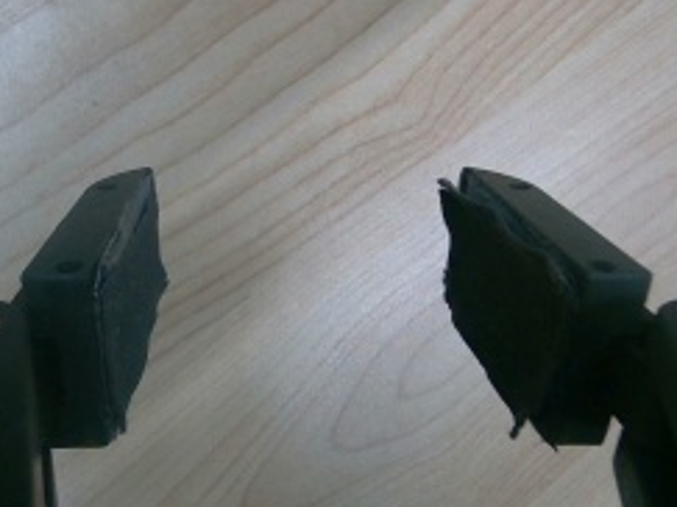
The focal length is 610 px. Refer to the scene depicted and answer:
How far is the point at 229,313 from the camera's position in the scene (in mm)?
149

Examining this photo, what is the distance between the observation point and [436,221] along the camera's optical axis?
164 mm

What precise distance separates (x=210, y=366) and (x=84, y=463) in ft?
0.122

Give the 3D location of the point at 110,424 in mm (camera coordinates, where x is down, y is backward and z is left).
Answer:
(23, -79, 31)

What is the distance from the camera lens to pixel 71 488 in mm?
138

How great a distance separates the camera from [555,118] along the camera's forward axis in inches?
6.88

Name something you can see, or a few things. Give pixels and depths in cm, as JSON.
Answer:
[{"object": "desk", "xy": [302, 65], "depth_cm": 15.4}]

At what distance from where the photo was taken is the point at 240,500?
149mm

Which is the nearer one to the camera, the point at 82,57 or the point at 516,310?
the point at 516,310

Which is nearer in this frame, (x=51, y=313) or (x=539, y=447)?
(x=51, y=313)

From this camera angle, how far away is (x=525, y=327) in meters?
0.087

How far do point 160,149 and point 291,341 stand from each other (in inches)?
2.28

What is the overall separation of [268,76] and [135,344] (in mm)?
87

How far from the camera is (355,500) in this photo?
0.518 feet

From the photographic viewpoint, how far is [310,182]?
155 mm

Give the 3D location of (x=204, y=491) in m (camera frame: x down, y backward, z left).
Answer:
(0.058, -0.147, 0.033)

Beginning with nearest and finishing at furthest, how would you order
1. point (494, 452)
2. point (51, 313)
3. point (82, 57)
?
point (51, 313), point (82, 57), point (494, 452)
